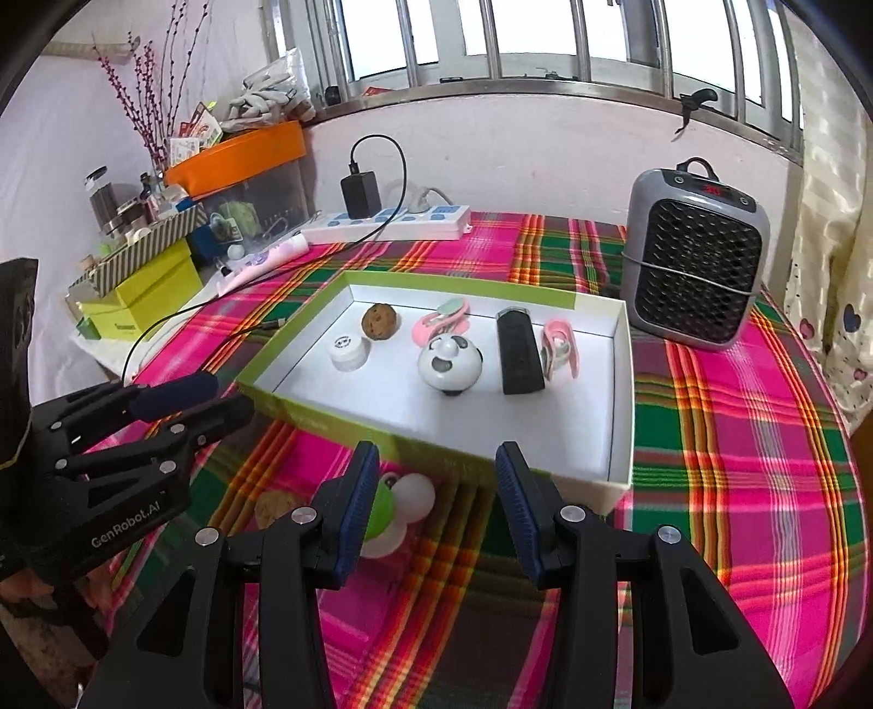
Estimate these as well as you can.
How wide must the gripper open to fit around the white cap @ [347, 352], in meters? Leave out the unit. 0.030
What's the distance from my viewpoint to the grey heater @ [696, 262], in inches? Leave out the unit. 6.8
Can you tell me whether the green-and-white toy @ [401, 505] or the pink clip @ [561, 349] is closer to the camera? green-and-white toy
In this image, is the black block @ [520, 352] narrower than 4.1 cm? Yes.
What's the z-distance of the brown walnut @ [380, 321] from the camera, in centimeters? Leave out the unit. 25.1
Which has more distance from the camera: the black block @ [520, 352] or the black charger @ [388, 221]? black charger
